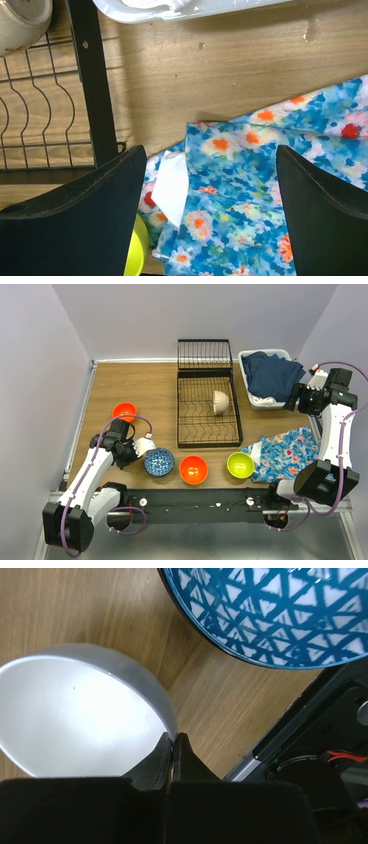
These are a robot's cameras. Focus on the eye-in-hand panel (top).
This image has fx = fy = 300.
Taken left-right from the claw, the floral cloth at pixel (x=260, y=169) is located 5 centimeters to the right.
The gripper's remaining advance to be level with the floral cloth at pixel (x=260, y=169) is 8 centimeters.
